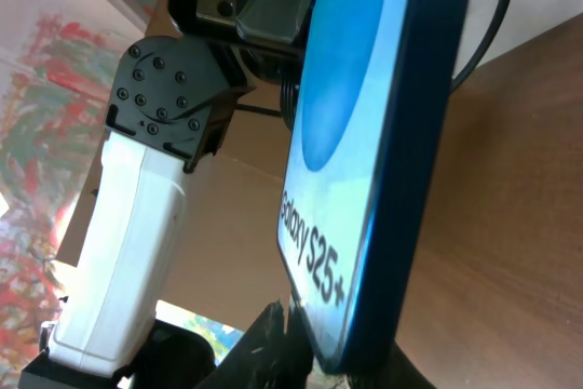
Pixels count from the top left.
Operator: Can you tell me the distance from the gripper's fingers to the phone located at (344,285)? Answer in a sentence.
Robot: The separation between the fingertips and the phone located at (344,285) measures 51 mm.
